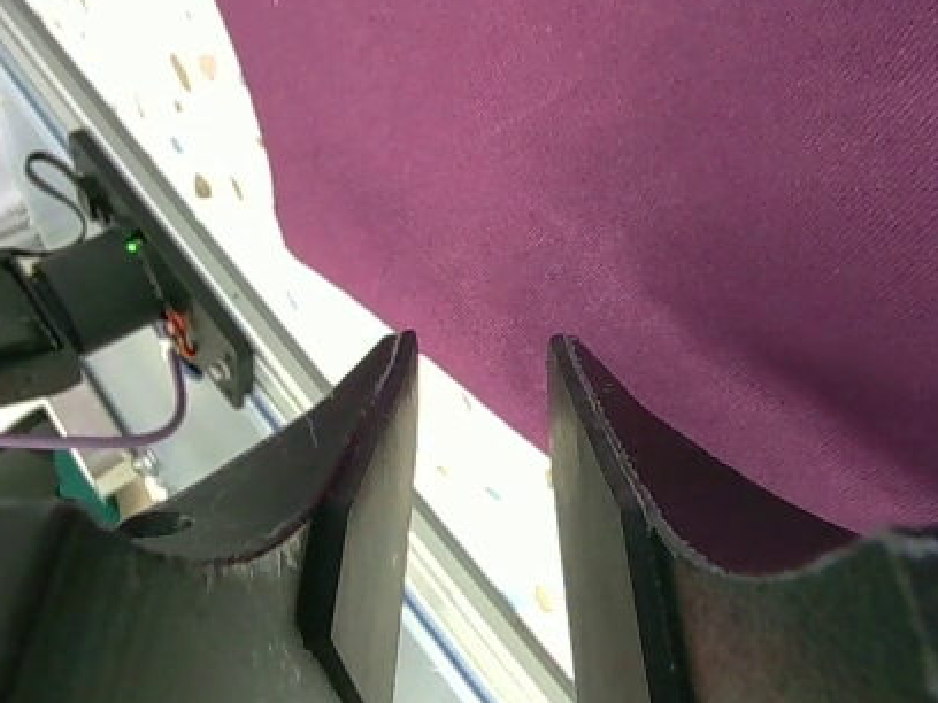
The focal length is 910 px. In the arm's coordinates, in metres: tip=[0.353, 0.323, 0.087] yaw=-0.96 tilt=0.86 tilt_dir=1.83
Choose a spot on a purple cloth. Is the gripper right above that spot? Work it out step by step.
Purple cloth: pixel (734, 31)
Spot straight below the gripper: (588, 285)
Offset right in the image ≈ 0.022 m
Offset up in the image ≈ 0.054 m
Image right, in the arm's axes = (cos(yaw), sin(yaw)) = (cos(-0.96), sin(-0.96)) = (0.574, -0.819)
Image up, in the arm's axes = (-sin(yaw), cos(yaw)) = (0.819, 0.574)
Move = offset right × image right + offset up × image up = 0.022 × (0.574, -0.819) + 0.054 × (0.819, 0.574) = (0.057, 0.013) m
Goal = tip + move = (0.353, 0.323) + (0.057, 0.013) = (0.410, 0.336) m
Length of the move = √(0.057² + 0.013²) = 0.058 m
Lined up (within 0.02 m)? 0.058 ≥ 0.02, so no
